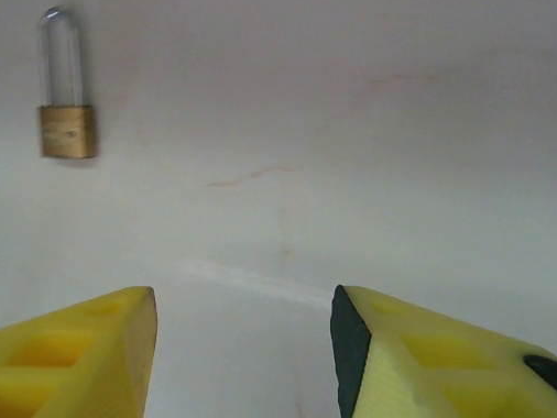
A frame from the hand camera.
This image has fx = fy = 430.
If you covered the half of the photo that does show the brass padlock, which half would stay visible, left or right?
A) left
B) right
B) right
In top-left-origin pixel coordinates, is the y of the brass padlock minus the y of the silver shackle negative or positive?
A) negative
B) positive
B) positive
